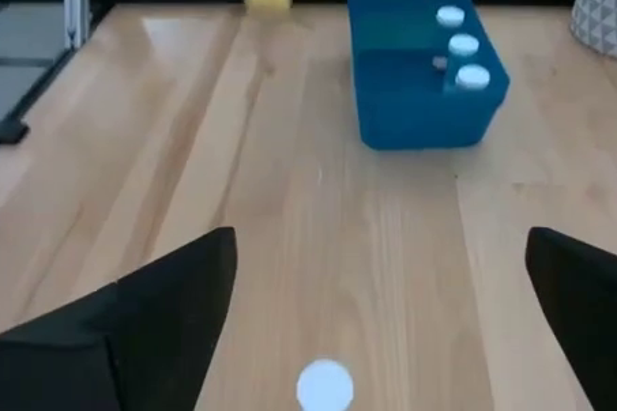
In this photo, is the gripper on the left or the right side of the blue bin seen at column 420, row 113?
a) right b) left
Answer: b
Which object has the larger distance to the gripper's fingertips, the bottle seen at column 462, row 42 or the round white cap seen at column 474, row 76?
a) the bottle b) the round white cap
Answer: a
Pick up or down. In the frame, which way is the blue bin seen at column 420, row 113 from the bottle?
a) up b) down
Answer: b
